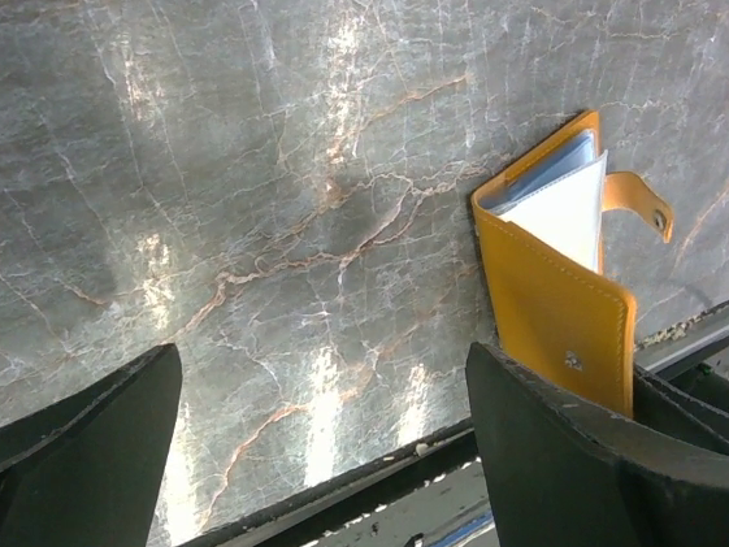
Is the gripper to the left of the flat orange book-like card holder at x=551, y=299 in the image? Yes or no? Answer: Yes
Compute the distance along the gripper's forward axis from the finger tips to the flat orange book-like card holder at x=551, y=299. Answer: 5.1 centimeters
